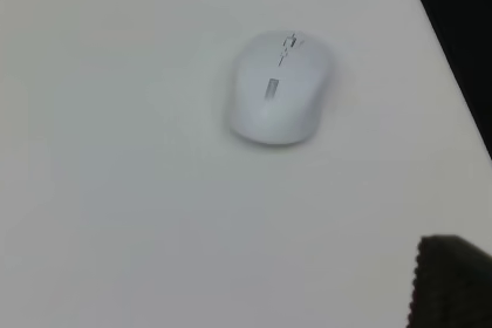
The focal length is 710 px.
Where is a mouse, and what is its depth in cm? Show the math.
Location: (284, 68)
Edge pixels: (235, 78), (323, 96)
Size in the image = √((323 - 235)² + (96 - 78)²) = 90 px
True size ≈ 5.3 cm
Depth = focal length × true size / size in the image = 710 × 5.3 / 90 = 41.8 cm
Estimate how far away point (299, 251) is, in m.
0.368
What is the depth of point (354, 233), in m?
0.372
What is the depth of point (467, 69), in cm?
43.9
